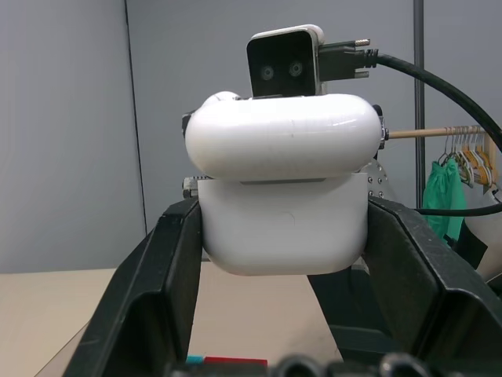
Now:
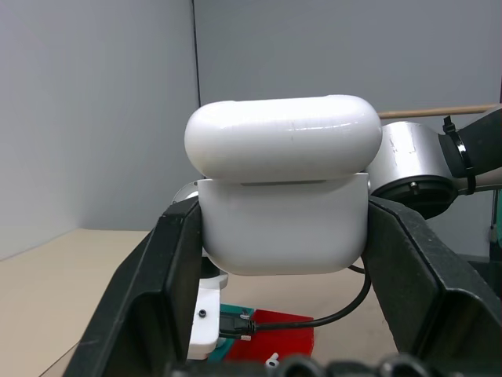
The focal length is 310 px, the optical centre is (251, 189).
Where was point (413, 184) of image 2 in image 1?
hidden
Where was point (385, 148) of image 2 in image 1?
hidden
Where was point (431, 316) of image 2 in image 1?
on the gripper
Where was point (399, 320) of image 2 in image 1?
on the gripper
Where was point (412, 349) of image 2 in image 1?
on the gripper
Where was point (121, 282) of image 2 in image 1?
on the gripper
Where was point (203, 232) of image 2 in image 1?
on the gripper
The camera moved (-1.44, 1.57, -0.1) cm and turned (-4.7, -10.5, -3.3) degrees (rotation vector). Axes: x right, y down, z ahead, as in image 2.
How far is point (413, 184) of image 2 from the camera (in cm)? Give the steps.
In image 1: hidden, so can't triangulate
Depth ≈ 23.7 cm
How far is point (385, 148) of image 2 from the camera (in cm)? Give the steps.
In image 1: hidden, so can't triangulate
Depth ≈ 25.2 cm
